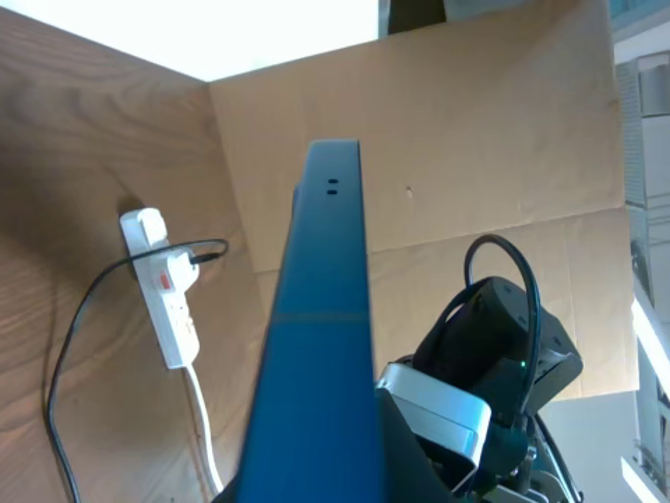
What is the distance between the camera and the surface at (598,260) (meters)? Answer: 0.901
From the surface at (366,45), how far is the surface at (285,218) (meters)? Answer: 0.375
Measure how much further back the surface at (366,45) is relative to the surface at (4,337). [meters] Answer: 0.496
I'd like to know how much farther the surface at (285,218) is than the surface at (205,270) from where the camera is. [meters] Answer: 0.202
Is the gap between the camera and the surface at (521,361) smaller than 0.3 m? Yes or no? Answer: yes
